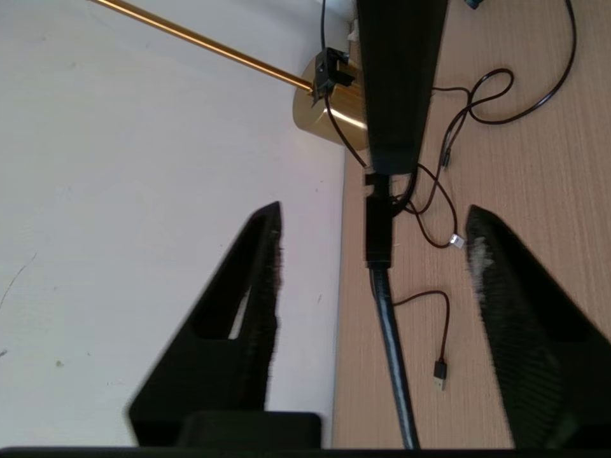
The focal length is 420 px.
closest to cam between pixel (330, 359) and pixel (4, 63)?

pixel (4, 63)

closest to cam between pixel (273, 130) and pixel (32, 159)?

pixel (32, 159)

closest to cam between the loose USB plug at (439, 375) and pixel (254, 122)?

loose USB plug at (439, 375)

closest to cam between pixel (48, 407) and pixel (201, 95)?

pixel (48, 407)

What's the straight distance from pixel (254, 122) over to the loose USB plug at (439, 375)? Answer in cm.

41.3

